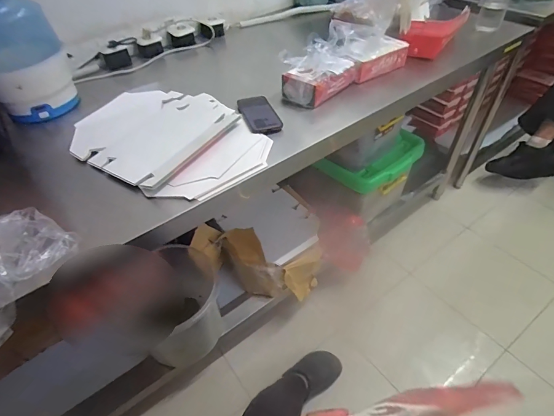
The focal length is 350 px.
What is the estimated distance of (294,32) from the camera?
1360 mm

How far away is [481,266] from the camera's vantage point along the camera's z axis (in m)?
1.50

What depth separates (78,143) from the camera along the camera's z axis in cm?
80.1

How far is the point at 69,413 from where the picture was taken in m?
0.97

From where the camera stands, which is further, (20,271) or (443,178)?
(443,178)

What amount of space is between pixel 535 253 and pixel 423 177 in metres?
0.55

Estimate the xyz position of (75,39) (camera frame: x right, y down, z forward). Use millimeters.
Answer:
(-676, -562, 1148)

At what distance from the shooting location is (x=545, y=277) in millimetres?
1438

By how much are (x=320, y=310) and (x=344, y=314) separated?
0.10 metres

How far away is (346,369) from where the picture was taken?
4.478 ft

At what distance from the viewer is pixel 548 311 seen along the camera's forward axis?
4.376 feet

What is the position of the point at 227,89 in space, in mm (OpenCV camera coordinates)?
(-183, -430, 1271)

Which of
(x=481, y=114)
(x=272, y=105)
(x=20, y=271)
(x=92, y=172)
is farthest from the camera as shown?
(x=481, y=114)

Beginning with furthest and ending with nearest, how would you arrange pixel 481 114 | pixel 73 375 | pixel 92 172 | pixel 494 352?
pixel 481 114
pixel 494 352
pixel 73 375
pixel 92 172

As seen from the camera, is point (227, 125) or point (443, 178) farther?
point (443, 178)

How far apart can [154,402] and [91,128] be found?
849mm

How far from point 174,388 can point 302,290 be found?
522mm

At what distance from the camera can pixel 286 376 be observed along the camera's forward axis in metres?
1.06

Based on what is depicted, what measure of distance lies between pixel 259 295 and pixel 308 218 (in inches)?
13.40

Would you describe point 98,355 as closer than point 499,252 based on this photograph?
Yes

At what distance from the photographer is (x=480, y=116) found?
1578mm

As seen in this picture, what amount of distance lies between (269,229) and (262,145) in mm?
592

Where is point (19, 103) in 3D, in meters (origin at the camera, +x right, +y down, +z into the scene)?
(-0.643, -0.259, 0.848)
